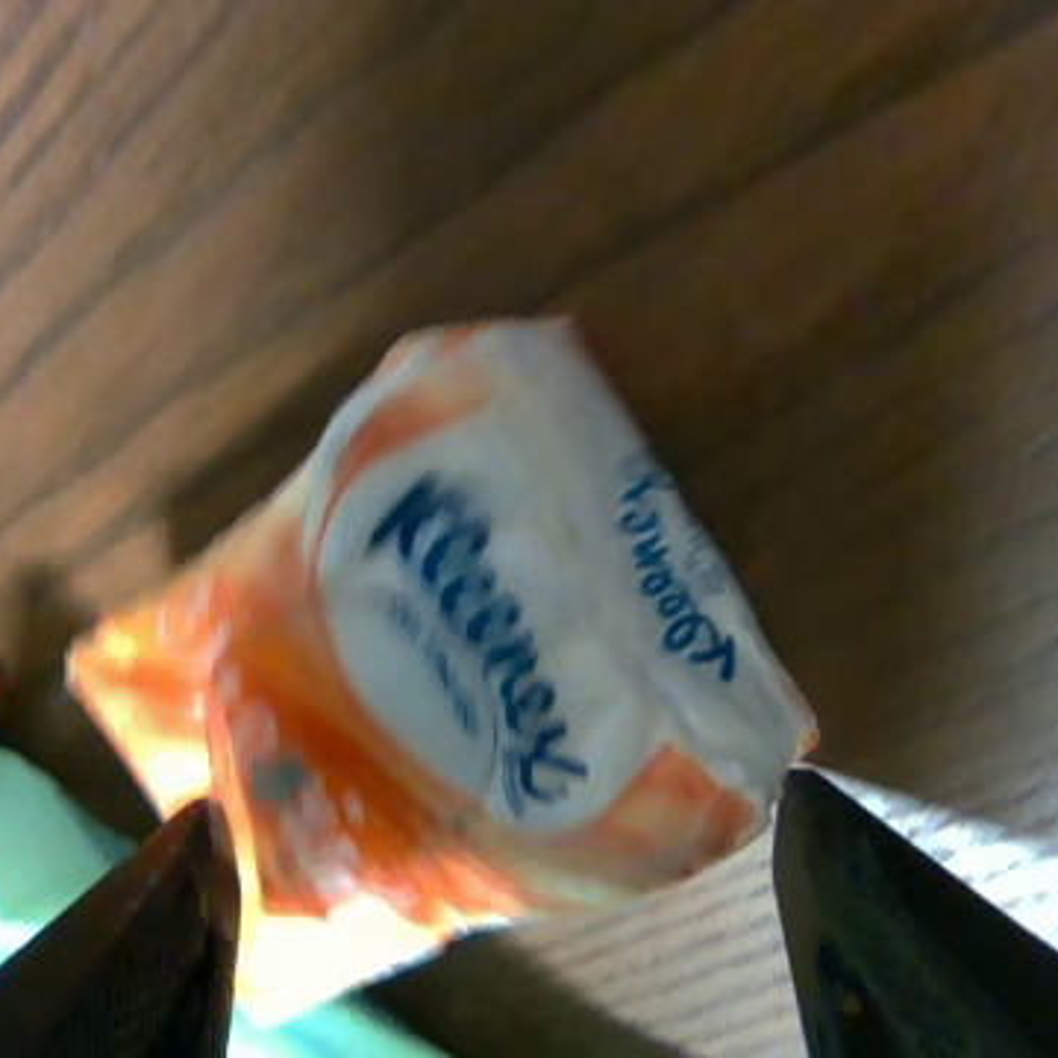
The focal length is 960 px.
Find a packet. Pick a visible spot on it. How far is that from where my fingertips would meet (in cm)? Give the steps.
Where the fingertips would meet: pixel (480, 875), depth ≈ 9.5 cm
Packet: pixel (448, 671), depth ≈ 8.1 cm
Ahead = object depth - fingertip depth = 8.1 - 9.5 = -1.4 cm
Right of the fingertips ≈ -0.3 cm
Down from the fingertips ≈ -2.2 cm
Straight-line distance = √(ahead² + right² + down²) = √((-1.4)² + (-0.3)² + (-2.2)²) = 2.6 cm
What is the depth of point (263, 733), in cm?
9.1
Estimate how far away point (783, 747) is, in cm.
9.0
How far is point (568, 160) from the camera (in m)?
0.099
